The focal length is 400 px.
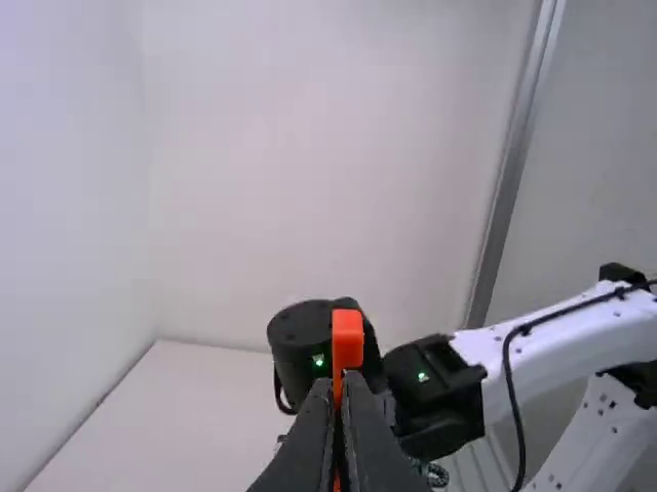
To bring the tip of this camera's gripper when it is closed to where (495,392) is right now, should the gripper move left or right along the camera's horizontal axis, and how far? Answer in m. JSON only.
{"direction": "right", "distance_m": 0.121}

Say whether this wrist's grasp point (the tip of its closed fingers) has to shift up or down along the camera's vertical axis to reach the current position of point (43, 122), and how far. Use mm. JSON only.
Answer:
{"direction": "up", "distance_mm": 228}

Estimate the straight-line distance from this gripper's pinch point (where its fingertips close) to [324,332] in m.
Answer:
0.171

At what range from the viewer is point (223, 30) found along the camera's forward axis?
31.50 inches

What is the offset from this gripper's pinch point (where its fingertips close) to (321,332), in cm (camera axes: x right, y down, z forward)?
(-1.1, 2.0, 17.0)

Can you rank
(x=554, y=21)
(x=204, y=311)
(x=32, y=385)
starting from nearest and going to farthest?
(x=32, y=385)
(x=554, y=21)
(x=204, y=311)

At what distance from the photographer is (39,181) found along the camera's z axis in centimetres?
60.7

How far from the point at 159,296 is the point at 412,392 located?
86.4 cm

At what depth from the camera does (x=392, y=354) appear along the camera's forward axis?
0.342 m

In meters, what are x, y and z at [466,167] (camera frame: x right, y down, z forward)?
(0.276, -0.176, 0.853)

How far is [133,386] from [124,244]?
1.013ft

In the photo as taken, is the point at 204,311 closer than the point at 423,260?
No

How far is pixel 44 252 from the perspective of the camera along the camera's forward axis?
630 millimetres

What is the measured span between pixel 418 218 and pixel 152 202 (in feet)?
2.001

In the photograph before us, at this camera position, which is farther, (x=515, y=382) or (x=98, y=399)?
(x=98, y=399)

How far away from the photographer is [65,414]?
2.342 feet

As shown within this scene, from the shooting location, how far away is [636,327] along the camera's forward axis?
1.092 ft

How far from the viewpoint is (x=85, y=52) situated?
677 millimetres

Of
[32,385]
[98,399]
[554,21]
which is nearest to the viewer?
[32,385]

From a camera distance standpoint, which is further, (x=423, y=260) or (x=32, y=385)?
(x=423, y=260)

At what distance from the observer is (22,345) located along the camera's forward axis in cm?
60.2

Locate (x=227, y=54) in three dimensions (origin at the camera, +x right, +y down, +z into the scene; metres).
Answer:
(-0.225, -0.400, 0.814)

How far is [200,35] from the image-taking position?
806mm

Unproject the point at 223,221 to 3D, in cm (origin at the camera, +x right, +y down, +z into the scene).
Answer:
(-26.4, -6.5, 92.6)

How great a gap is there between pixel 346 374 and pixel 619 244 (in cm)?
79.5

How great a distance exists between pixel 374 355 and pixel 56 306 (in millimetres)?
629

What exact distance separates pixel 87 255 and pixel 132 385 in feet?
1.018
